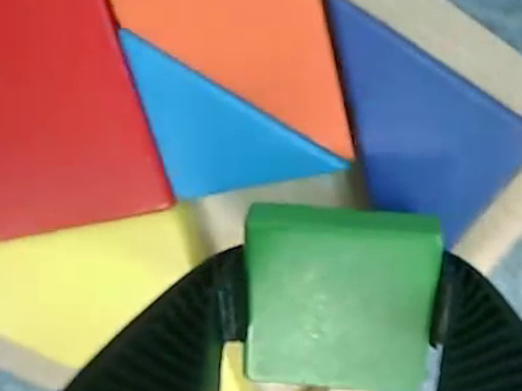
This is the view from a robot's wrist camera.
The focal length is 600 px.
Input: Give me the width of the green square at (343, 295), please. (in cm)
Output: 3.4
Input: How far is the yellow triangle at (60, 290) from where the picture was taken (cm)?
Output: 12.8
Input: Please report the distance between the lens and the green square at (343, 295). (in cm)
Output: 11.0
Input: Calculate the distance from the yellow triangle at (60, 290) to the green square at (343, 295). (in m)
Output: 0.062
